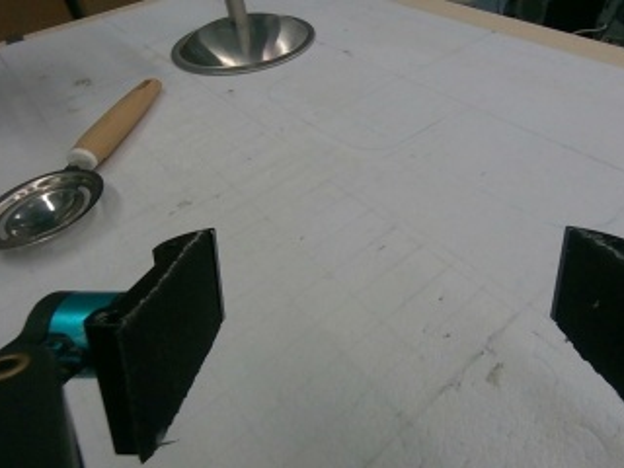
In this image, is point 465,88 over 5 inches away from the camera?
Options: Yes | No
Yes
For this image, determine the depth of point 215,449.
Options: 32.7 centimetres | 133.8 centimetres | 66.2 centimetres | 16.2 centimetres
16.2 centimetres
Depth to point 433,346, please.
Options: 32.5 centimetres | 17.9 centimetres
17.9 centimetres
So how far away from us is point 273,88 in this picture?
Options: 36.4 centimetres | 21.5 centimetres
36.4 centimetres
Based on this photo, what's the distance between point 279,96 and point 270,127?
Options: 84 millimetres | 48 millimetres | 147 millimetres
48 millimetres
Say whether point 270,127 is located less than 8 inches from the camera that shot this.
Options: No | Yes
No
